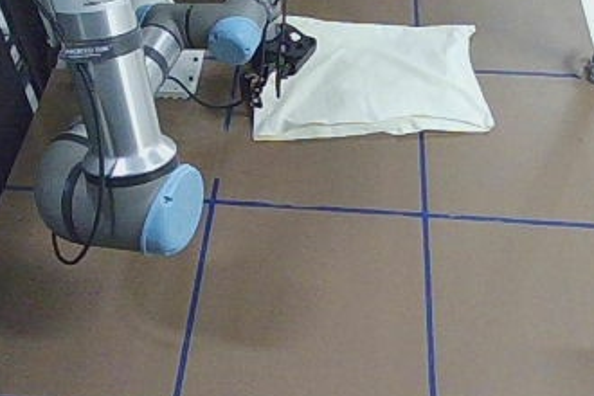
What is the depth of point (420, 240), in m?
1.205
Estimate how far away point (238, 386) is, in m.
1.046
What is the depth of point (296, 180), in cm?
128.7
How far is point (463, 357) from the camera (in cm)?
107.6
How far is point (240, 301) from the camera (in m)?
1.134
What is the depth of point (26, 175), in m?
1.283
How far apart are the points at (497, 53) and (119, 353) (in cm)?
104.2
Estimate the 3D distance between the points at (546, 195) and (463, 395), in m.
0.450
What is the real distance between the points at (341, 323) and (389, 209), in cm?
25.5
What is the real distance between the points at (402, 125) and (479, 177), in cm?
18.7
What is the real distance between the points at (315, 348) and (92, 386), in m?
0.358
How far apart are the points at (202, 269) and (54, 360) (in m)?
0.281
